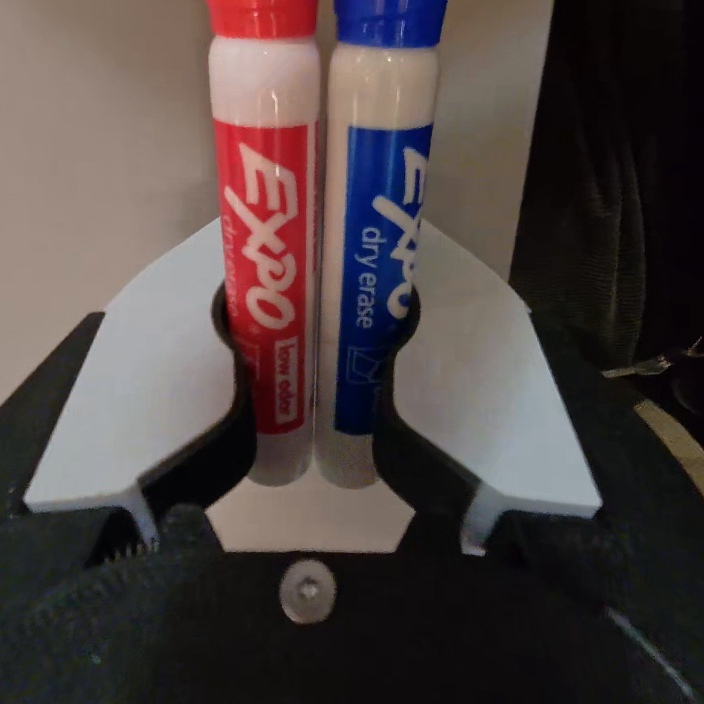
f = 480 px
the spot at (492, 246) distance from viewpoint (cm) = 17
nearer to lens (the spot at (689, 373) / the spot at (340, 191)) = spot at (340, 191)
camera-to-spot at (167, 365) distance (cm) = 8
the spot at (498, 94) depth (from camera) (cm) = 14
